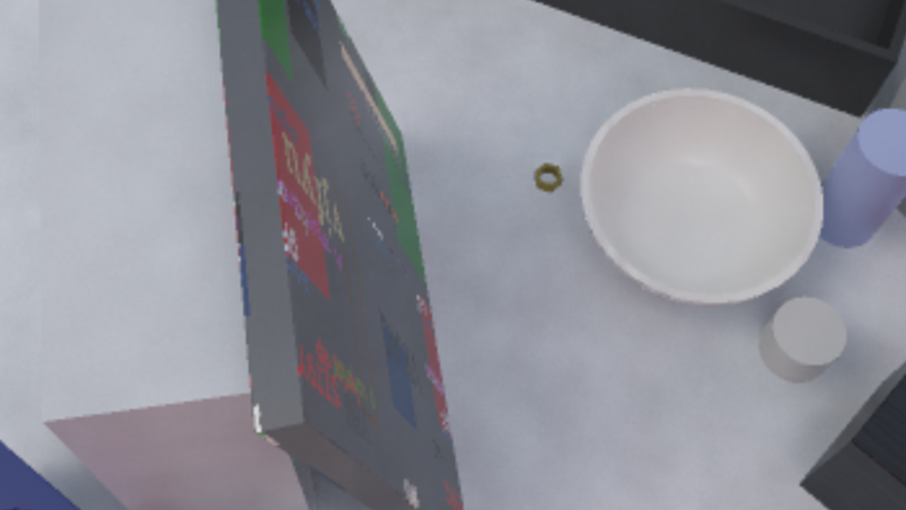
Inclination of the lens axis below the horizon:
66 deg
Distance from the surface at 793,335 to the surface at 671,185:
7.6 centimetres
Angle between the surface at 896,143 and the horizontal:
0 deg
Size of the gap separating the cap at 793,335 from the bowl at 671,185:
0.7 centimetres
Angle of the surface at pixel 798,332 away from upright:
90 deg
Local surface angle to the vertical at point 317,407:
14 deg
